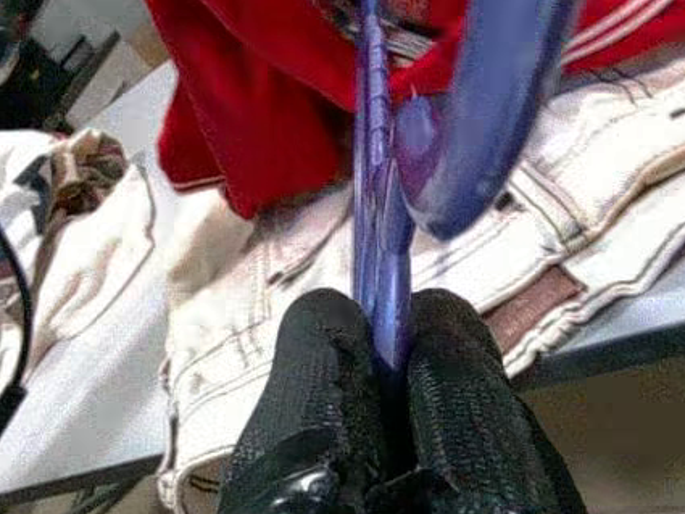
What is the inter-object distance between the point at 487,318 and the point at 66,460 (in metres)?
0.26

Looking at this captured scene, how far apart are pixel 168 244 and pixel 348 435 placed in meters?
0.38

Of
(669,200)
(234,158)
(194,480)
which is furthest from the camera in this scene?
(234,158)

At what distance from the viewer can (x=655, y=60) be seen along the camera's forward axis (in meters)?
0.24

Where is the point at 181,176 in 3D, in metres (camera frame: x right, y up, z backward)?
(-0.083, 0.041, -0.334)

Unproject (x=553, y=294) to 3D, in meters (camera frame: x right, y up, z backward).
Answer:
(0.068, -0.012, -0.210)

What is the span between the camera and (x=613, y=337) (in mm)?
196

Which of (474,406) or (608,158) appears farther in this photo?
(608,158)

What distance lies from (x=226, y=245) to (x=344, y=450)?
31.6 cm

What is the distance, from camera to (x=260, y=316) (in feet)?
0.95

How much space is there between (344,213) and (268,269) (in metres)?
0.05

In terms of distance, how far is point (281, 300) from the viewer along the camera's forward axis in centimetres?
29.0

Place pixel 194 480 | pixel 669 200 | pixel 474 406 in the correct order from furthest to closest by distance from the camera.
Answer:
pixel 194 480, pixel 669 200, pixel 474 406

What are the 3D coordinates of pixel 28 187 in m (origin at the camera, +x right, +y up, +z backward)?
(-0.273, 0.060, -0.559)

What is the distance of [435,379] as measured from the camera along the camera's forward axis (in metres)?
0.07

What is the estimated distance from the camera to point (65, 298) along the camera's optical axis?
49.9 centimetres

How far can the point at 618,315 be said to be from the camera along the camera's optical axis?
0.652 ft

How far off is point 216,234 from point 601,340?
0.24 meters

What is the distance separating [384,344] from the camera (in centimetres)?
8.0

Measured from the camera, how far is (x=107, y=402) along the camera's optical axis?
1.217ft

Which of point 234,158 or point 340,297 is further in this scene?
point 234,158

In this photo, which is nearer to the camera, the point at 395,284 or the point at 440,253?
the point at 395,284

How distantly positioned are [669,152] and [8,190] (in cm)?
53.3
